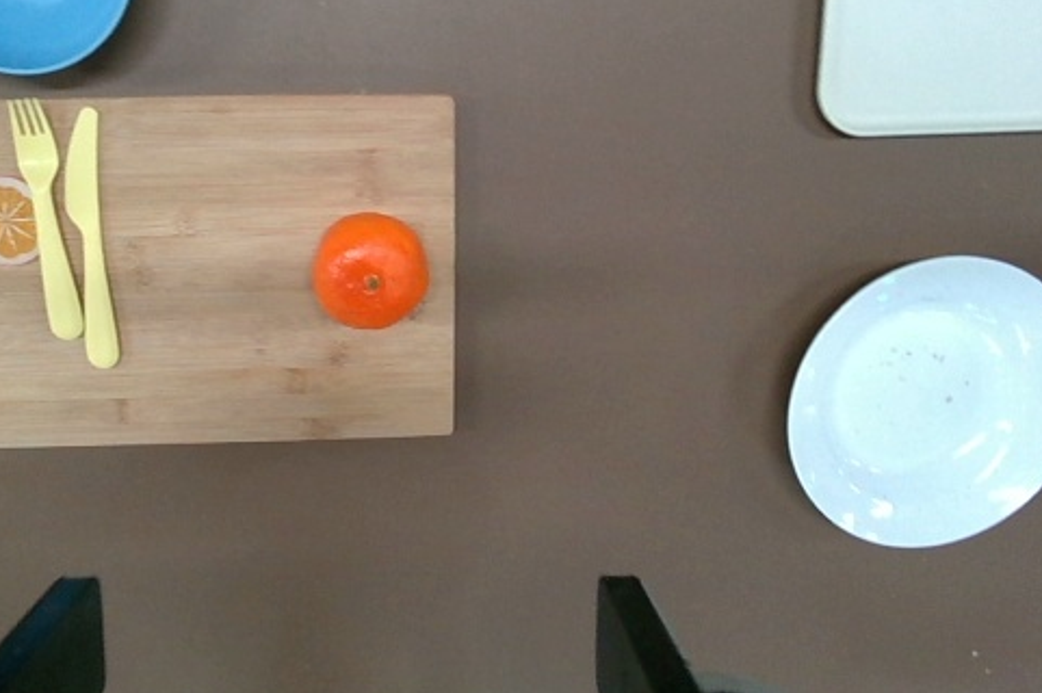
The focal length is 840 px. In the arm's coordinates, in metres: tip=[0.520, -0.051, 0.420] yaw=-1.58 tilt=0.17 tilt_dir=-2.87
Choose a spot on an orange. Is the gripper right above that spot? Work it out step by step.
Orange: pixel (371, 258)
Spot straight below the gripper: (359, 232)
Gap right in the image ~ 0.006 m
Gap up in the image ~ -0.015 m
Image right, in the arm's axes = (cos(yaw), sin(yaw)) = (cos(-1.58), sin(-1.58)) = (-0.009, -1.000)
Image up, in the arm's axes = (-sin(yaw), cos(yaw)) = (1.000, -0.009)
Move = gap right * image right + gap up * image up = 0.006 * (-0.009, -1.000) + (-0.015) * (1.000, -0.009) = (-0.015, -0.006) m
Target = tip + move = (0.520, -0.051) + (-0.015, -0.006) = (0.505, -0.057) m
Length of the move = sqrt((-0.015)**2 + (-0.006)**2) = 0.016 m
Lined up (within 0.02 m)? 0.016 < 0.02, so yes
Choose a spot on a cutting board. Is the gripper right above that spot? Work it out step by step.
Cutting board: pixel (222, 187)
Spot straight below the gripper: (359, 232)
Gap right in the image ~ -0.090 m
Gap up in the image ~ 0.023 m
Image right, in the arm's axes = (cos(yaw), sin(yaw)) = (cos(-1.58), sin(-1.58)) = (-0.009, -1.000)
Image up, in the arm's axes = (-sin(yaw), cos(yaw)) = (1.000, -0.009)
Move = gap right * image right + gap up * image up = -0.090 * (-0.009, -1.000) + 0.023 * (1.000, -0.009) = (0.024, 0.090) m
Target = tip + move = (0.520, -0.051) + (0.024, 0.090) = (0.544, 0.039) m
Length of the move = sqrt(0.024**2 + 0.090**2) = 0.093 m
Lined up (within 0.02 m)? 0.093 >= 0.02, so no
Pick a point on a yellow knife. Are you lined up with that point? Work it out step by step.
Yellow knife: pixel (83, 154)
Spot straight below the gripper: (359, 232)
Gap right in the image ~ -0.175 m
Gap up in the image ~ 0.047 m
Image right, in the arm's axes = (cos(yaw), sin(yaw)) = (cos(-1.58), sin(-1.58)) = (-0.009, -1.000)
Image up, in the arm's axes = (-sin(yaw), cos(yaw)) = (1.000, -0.009)
Move = gap right * image right + gap up * image up = -0.175 * (-0.009, -1.000) + 0.047 * (1.000, -0.009) = (0.049, 0.175) m
Target = tip + move = (0.520, -0.051) + (0.049, 0.175) = (0.569, 0.124) m
Length of the move = sqrt(0.049**2 + 0.175**2) = 0.182 m
Lined up (within 0.02 m)? 0.182 >= 0.02, so no
